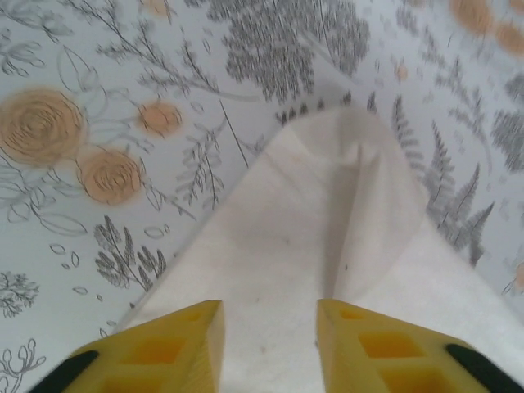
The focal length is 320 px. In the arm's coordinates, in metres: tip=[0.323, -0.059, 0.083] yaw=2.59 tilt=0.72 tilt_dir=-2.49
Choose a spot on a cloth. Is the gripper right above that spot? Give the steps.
Cloth: at (324, 220)
Where the gripper would land: (229, 295)
Offset right in the picture: about 0.054 m
Offset up in the picture: about 0.039 m
Picture right, in the arm's axes = (cos(yaw), sin(yaw)) = (cos(2.59), sin(2.59)) = (-0.852, 0.524)
Picture up, in the arm's axes = (-sin(yaw), cos(yaw)) = (-0.524, -0.852)
Move = offset right * picture right + offset up * picture up = 0.054 * (-0.852, 0.524) + 0.039 * (-0.524, -0.852) = (-0.066, -0.005) m
Target = tip + move = (0.323, -0.059) + (-0.066, -0.005) = (0.257, -0.064) m
Length of the move = sqrt((-0.066)^2 + (-0.005)^2) = 0.066 m
Lined up (within 0.02 m)? 0.066 >= 0.02, so no
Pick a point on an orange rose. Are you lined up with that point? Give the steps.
Orange rose: at (42, 123)
Where the gripper would land: (229, 295)
Offset right in the picture: about -0.091 m
Offset up in the picture: about 0.083 m
Picture right, in the arm's axes = (cos(yaw), sin(yaw)) = (cos(2.59), sin(2.59)) = (-0.852, 0.524)
Picture up, in the arm's axes = (-sin(yaw), cos(yaw)) = (-0.524, -0.852)
Move = offset right * picture right + offset up * picture up = -0.091 * (-0.852, 0.524) + 0.083 * (-0.524, -0.852) = (0.034, -0.118) m
Target = tip + move = (0.323, -0.059) + (0.034, -0.118) = (0.357, -0.177) m
Length of the move = sqrt(0.034^2 + (-0.118)^2) = 0.123 m
Lined up (within 0.02 m)? 0.123 >= 0.02, so no
